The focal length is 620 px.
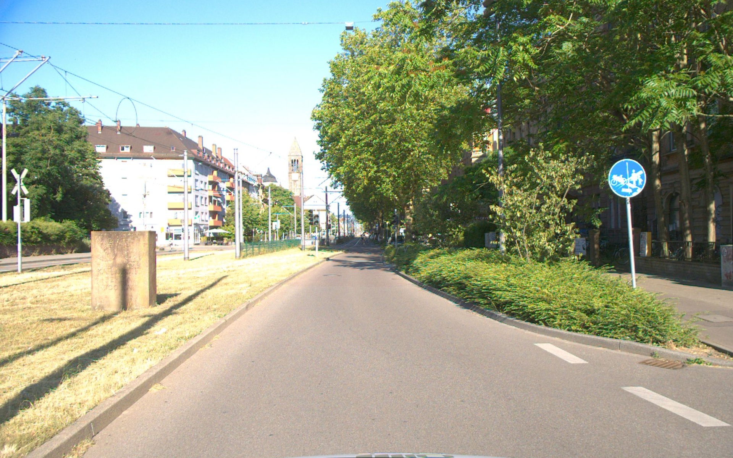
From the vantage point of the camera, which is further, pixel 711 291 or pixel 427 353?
pixel 711 291

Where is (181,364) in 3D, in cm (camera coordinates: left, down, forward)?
(223, 155, 721)

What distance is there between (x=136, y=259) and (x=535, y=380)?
9259 mm

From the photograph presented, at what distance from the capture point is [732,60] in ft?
35.7

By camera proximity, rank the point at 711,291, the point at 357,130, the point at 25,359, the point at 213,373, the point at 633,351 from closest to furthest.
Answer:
the point at 213,373 < the point at 25,359 < the point at 633,351 < the point at 711,291 < the point at 357,130

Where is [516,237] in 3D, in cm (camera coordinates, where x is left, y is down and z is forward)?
(-310, 25, 1330)

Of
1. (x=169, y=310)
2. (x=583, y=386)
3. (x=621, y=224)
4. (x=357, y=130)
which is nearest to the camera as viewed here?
(x=583, y=386)

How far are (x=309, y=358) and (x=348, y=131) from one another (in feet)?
131

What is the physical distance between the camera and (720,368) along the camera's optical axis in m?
7.43

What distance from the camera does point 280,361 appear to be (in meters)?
7.69

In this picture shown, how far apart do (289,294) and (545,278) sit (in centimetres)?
802

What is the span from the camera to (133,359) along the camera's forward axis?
288 inches

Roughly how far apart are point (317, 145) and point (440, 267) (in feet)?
103

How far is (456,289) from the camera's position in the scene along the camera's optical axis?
599 inches

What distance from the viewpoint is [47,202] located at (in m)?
68.8

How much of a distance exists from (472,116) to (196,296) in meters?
9.36

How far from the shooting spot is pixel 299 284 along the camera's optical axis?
21.4m

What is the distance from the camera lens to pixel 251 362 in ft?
24.8

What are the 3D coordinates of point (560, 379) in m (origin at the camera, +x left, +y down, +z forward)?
(-2.04, 1.59, 6.68)

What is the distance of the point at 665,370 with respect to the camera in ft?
24.1

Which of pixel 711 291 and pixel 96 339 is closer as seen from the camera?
pixel 96 339

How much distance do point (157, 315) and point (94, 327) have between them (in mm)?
1338

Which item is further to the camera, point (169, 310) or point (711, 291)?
point (711, 291)
